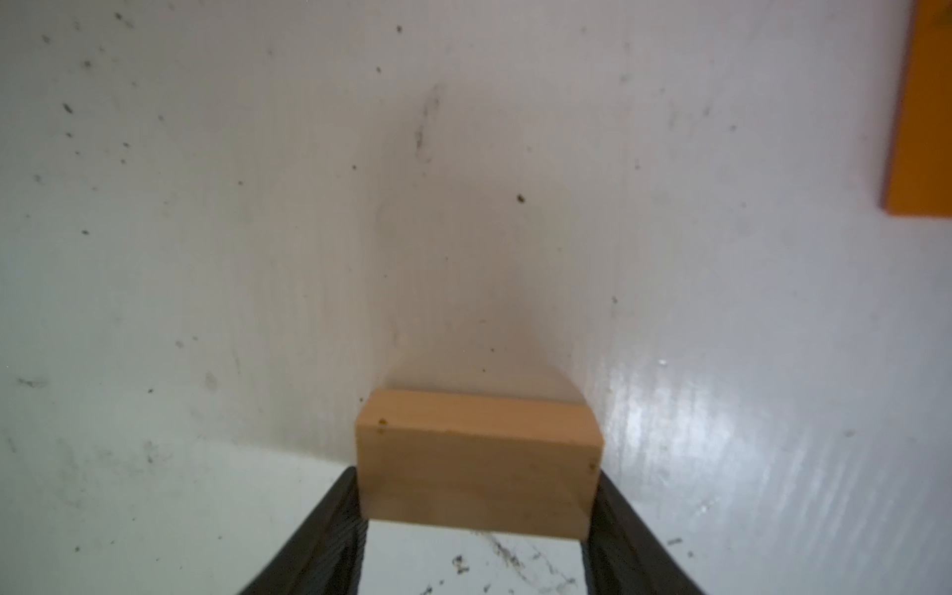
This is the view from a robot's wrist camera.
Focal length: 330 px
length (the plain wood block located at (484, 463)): 58 millimetres
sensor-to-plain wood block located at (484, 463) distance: 80 millimetres
